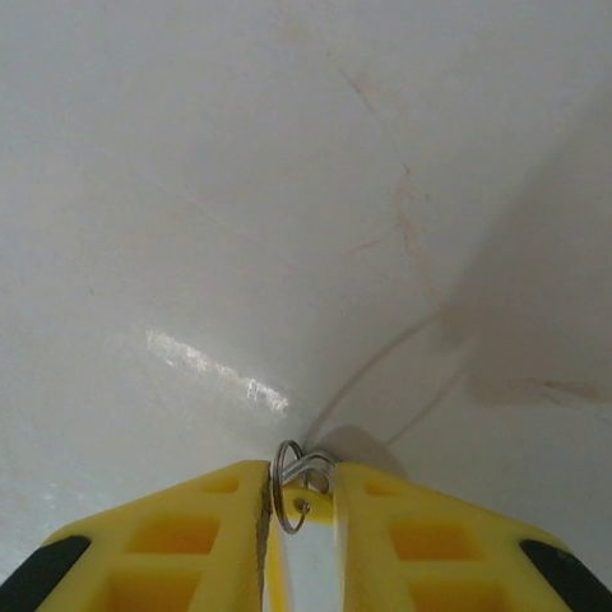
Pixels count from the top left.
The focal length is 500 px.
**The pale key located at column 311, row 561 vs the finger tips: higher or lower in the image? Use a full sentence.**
The pale key located at column 311, row 561 is lower in the image.

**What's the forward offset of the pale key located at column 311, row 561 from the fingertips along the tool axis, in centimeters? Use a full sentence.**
The axial distance from the jaws to the pale key located at column 311, row 561 is 0.6 cm.

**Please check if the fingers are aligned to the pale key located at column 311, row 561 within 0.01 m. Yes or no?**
no

